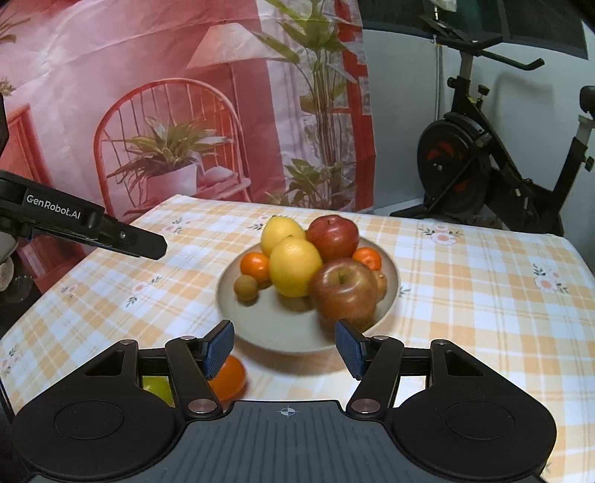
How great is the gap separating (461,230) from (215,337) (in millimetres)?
406

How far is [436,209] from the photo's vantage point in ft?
4.174

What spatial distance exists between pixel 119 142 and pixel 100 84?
169 millimetres

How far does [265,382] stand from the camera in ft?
0.732

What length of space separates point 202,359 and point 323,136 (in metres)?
0.875

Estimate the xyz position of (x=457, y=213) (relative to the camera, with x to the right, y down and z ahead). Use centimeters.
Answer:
(83.4, -22.7, 114.0)

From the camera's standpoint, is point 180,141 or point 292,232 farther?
point 180,141

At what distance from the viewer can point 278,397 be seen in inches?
8.26

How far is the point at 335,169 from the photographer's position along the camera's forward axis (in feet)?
2.982

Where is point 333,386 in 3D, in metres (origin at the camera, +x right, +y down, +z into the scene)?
(0.040, 0.104, 0.210)

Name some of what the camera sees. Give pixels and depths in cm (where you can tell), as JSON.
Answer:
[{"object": "beige plate", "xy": [260, 327], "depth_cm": 27.4}, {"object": "green fruit", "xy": [159, 388]}, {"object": "printed backdrop", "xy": [167, 111], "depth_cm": 58.5}]

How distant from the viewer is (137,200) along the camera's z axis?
0.659 metres

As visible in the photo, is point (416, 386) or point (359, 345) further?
point (416, 386)

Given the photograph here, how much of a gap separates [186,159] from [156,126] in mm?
127

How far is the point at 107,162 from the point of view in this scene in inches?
22.38

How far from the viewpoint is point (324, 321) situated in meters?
0.240

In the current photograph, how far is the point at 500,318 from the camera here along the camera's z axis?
0.220 metres

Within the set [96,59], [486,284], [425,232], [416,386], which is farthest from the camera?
[96,59]
